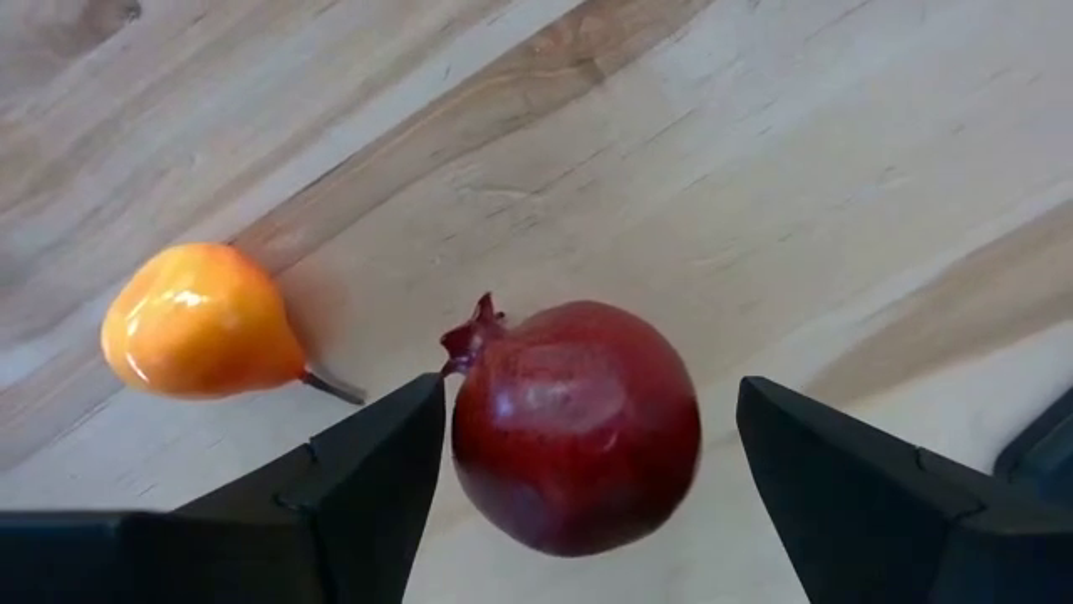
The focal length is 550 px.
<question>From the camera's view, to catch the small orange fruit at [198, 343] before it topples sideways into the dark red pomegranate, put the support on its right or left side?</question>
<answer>right</answer>
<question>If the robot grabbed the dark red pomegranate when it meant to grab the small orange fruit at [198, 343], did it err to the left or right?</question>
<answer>right</answer>
